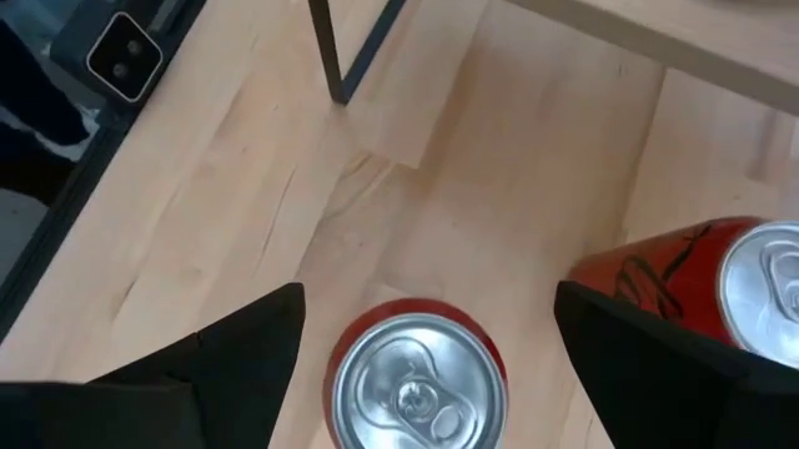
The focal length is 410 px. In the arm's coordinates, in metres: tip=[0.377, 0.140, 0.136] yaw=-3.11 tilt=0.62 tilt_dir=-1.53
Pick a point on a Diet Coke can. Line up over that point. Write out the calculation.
Diet Coke can: pixel (708, 275)
Spot straight below the gripper: (427, 301)
Offset right in the image ≈ 0.097 m
Offset up in the image ≈ 0.009 m
Image right, in the arm's axes = (cos(yaw), sin(yaw)) = (cos(-3.11), sin(-3.11)) = (-1.000, -0.032)
Image up, in the arm's axes = (-sin(yaw), cos(yaw)) = (0.032, -1.000)
Move = offset right * image right + offset up * image up = 0.097 * (-1.000, -0.032) + 0.009 * (0.032, -1.000) = (-0.097, -0.012) m
New position = tip + move = (0.377, 0.140) + (-0.097, -0.012) = (0.280, 0.128) m
Length of the move = sqrt((-0.097)^2 + (-0.012)^2) = 0.098 m
Lined up to begin with (within 0.02 m)? 0.098 >= 0.02, so no
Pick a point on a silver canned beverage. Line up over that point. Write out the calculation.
Silver canned beverage: pixel (415, 393)
Spot straight below the gripper: (427, 301)
Offset right in the image ≈ -0.004 m
Offset up in the image ≈ -0.029 m
Image right, in the arm's axes = (cos(yaw), sin(yaw)) = (cos(-3.11), sin(-3.11)) = (-1.000, -0.032)
Image up, in the arm's axes = (-sin(yaw), cos(yaw)) = (0.032, -1.000)
Move = offset right * image right + offset up * image up = -0.004 * (-1.000, -0.032) + (-0.029) * (0.032, -1.000) = (0.003, 0.029) m
New position = tip + move = (0.377, 0.140) + (0.003, 0.029) = (0.380, 0.169) m
Length of the move = sqrt(0.003^2 + 0.029^2) = 0.029 m
Lined up to begin with (within 0.02 m)? 0.029 >= 0.02, so no
